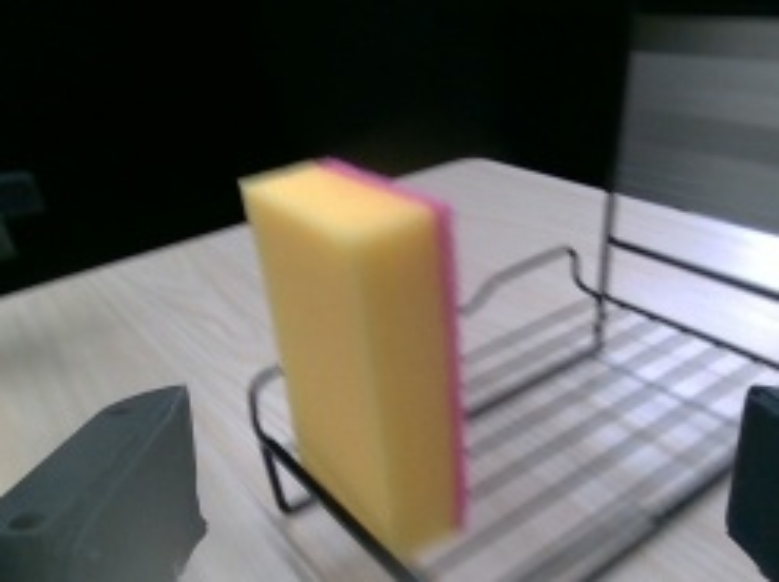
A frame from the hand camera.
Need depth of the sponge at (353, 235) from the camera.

Approx. 16.2cm.

